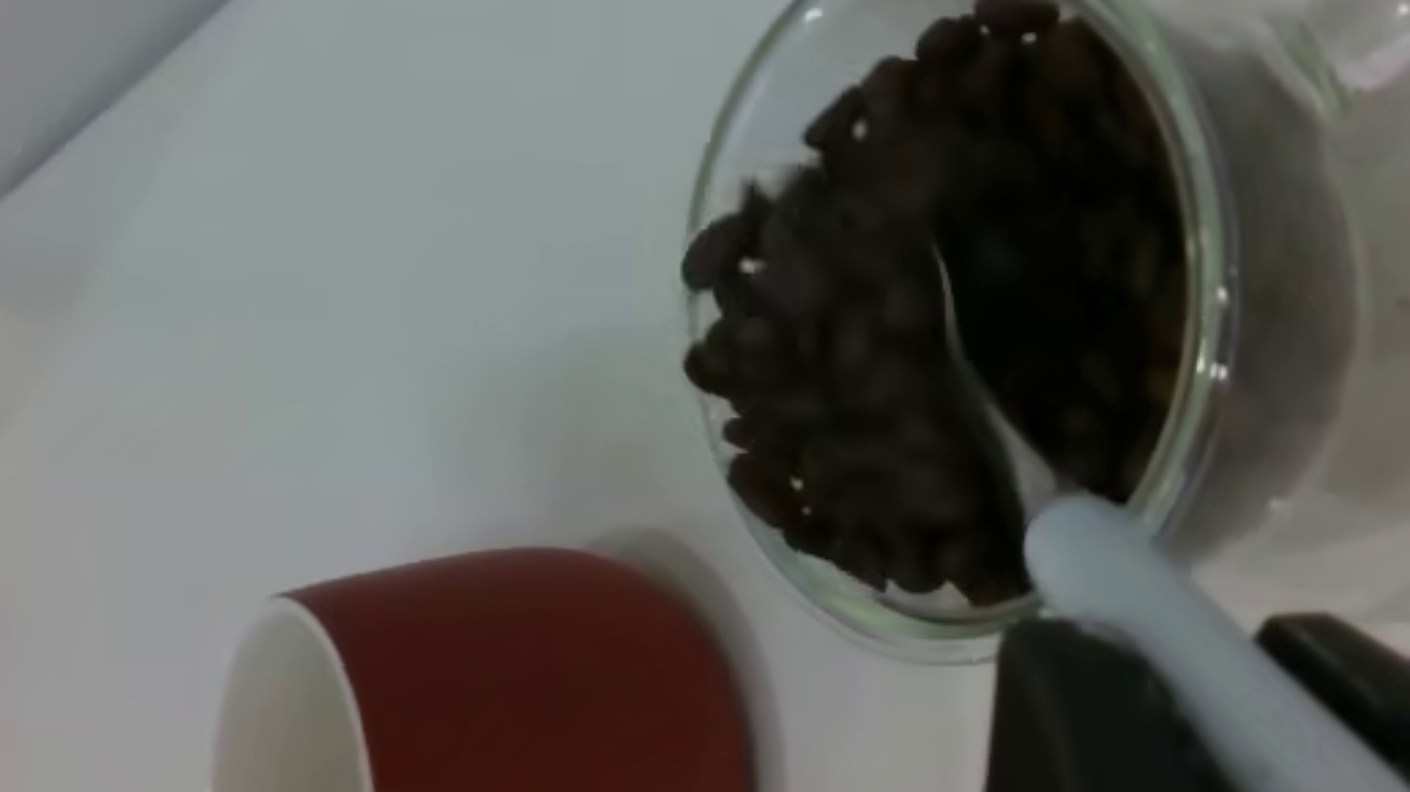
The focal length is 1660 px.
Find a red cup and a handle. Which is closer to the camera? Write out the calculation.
Red cup: pixel (490, 738), depth ≈ 30.2 cm
Handle: pixel (1315, 790), depth ≈ 11.5 cm
Compare the depths: 11.5 < 30.2
Closer: handle
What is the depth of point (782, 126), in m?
0.225
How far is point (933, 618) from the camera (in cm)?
20.2
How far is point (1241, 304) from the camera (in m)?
0.169
